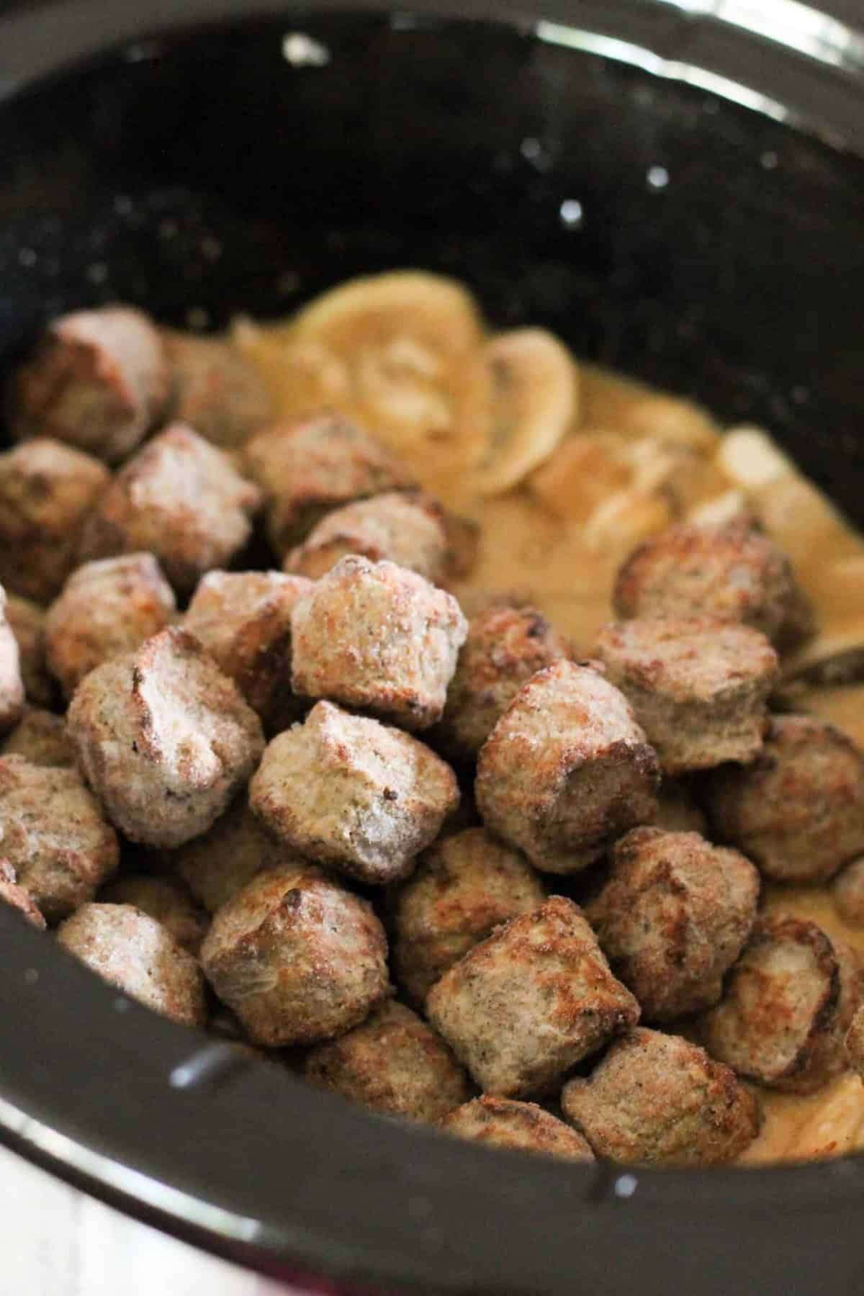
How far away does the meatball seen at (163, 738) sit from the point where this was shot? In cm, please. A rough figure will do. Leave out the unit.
33

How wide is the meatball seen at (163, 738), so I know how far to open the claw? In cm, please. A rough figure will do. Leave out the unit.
3

